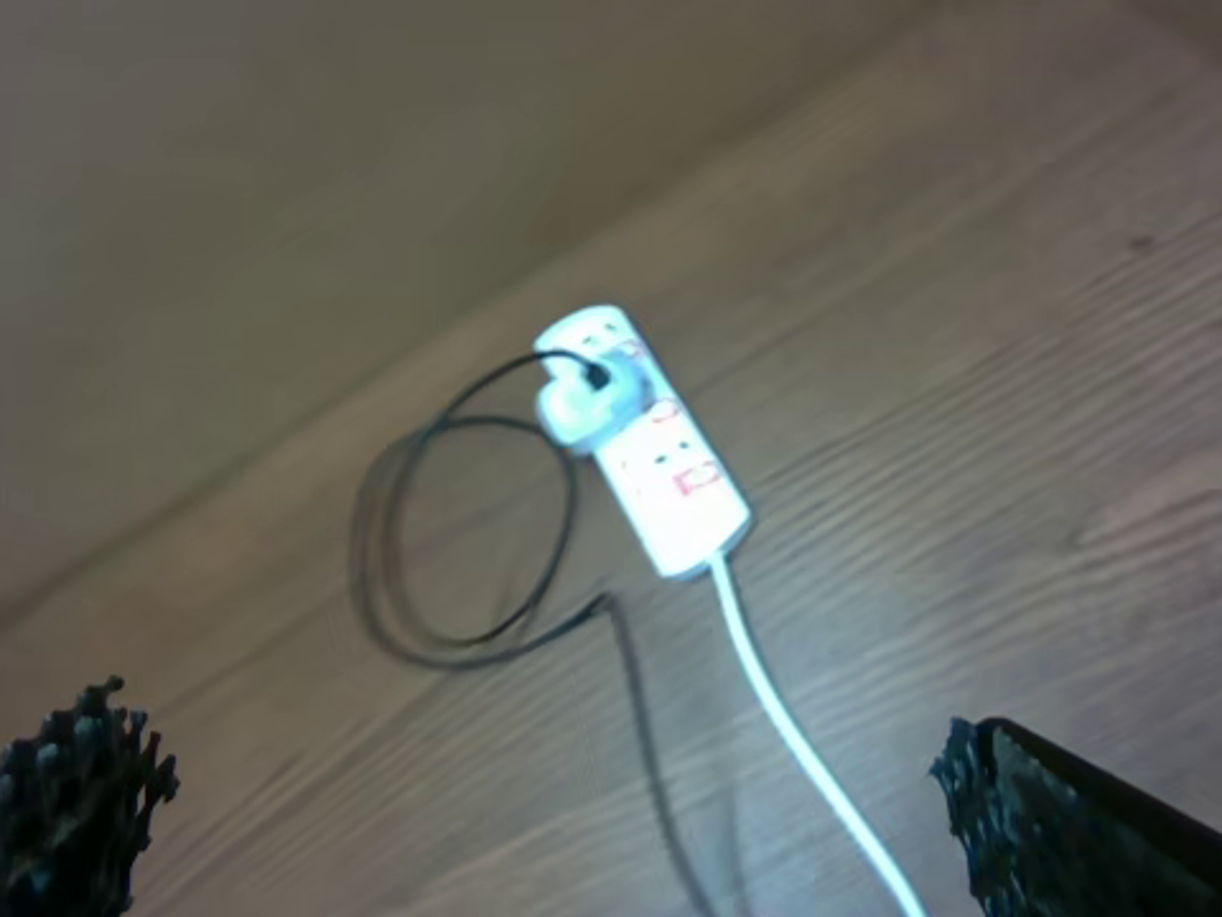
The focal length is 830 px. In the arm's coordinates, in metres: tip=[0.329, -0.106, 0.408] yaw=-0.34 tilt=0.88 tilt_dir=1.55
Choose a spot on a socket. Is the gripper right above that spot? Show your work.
Socket: pixel (673, 485)
Spot straight below the gripper: (828, 788)
Offset right in the image ≈ -0.076 m
Offset up in the image ≈ 0.183 m
Image right, in the arm's axes = (cos(yaw), sin(yaw)) = (cos(-0.34), sin(-0.34)) = (0.943, -0.333)
Image up, in the arm's axes = (-sin(yaw), cos(yaw)) = (0.333, 0.943)
Move = offset right × image right + offset up × image up = -0.076 × (0.943, -0.333) + 0.183 × (0.333, 0.943) = (-0.011, 0.198) m
Target = tip + move = (0.329, -0.106) + (-0.011, 0.198) = (0.318, 0.092) m
Length of the move = √((-0.011)² + 0.198²) = 0.198 m
Lined up (within 0.02 m)? 0.198 ≥ 0.02, so no
